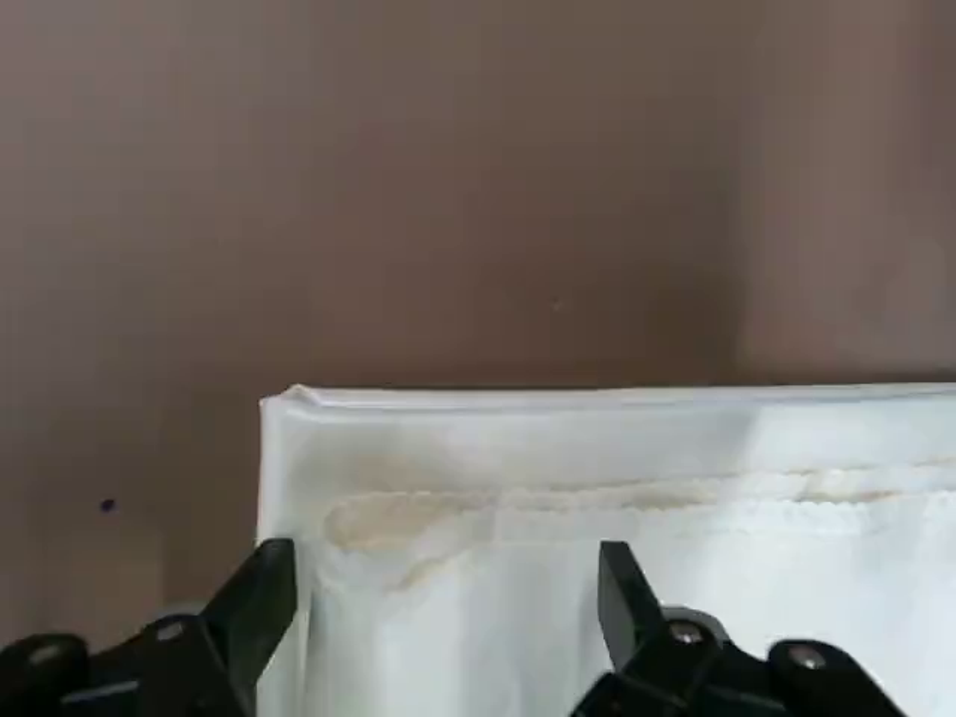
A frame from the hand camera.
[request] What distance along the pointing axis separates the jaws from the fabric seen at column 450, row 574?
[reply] Around 7 mm.
